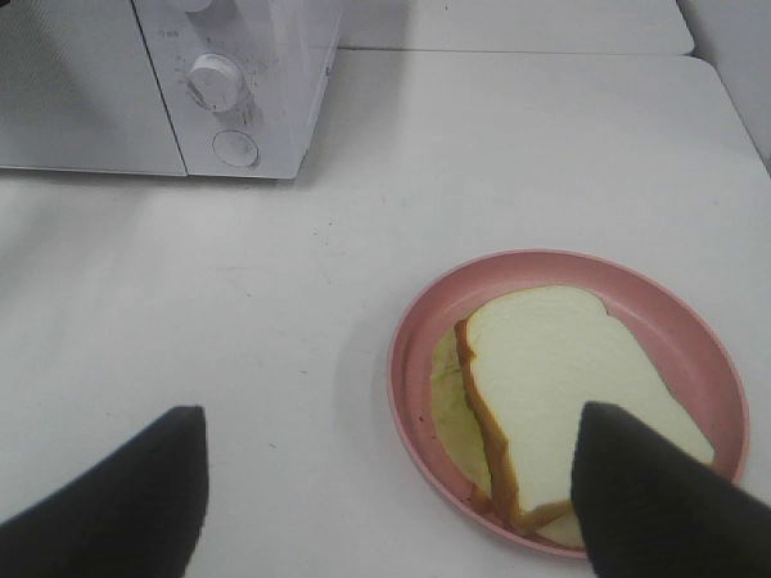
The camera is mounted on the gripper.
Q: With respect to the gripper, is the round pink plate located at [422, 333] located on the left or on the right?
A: right
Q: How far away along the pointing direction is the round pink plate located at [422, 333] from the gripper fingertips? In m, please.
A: 0.281 metres
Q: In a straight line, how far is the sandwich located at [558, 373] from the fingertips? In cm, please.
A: 25.6 centimetres
